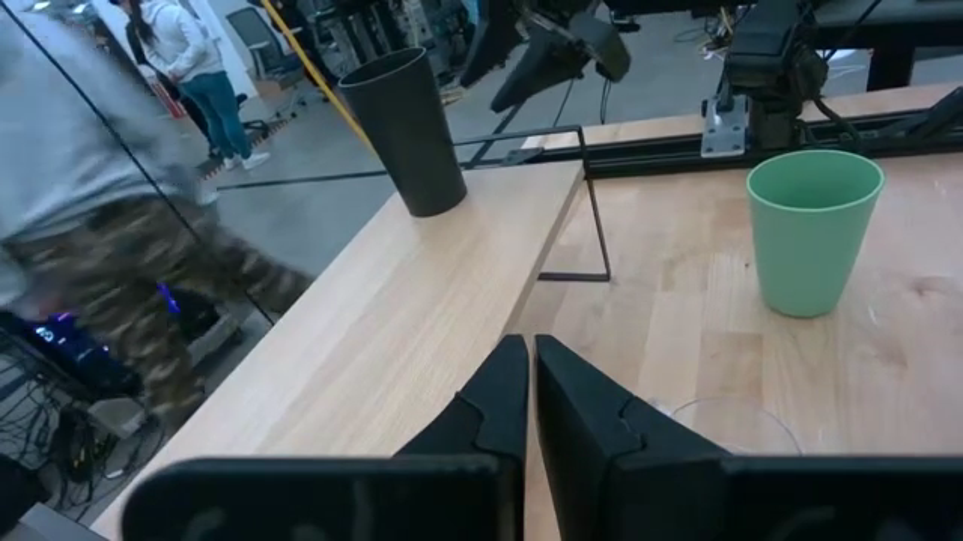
How long is the black tumbler at <388, 89> physically?
[A] 141 mm
[B] 1360 mm
[C] 300 mm
[D] 638 mm
A

